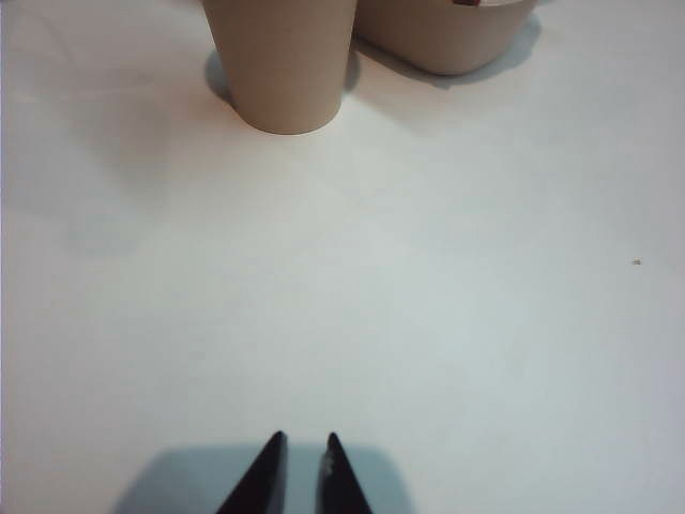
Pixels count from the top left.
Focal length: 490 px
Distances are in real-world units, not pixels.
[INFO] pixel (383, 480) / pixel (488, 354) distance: 5.5 cm
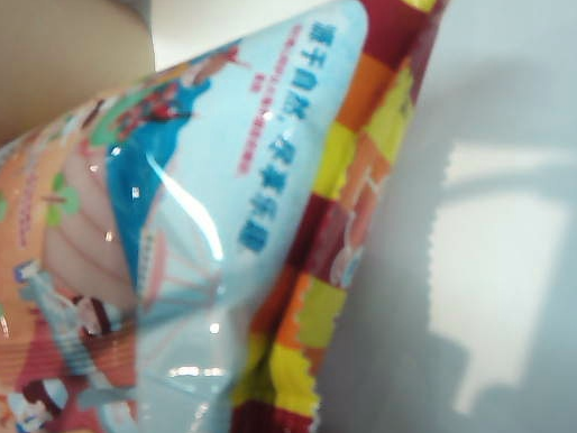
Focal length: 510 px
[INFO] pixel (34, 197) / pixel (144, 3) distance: 10.2 cm
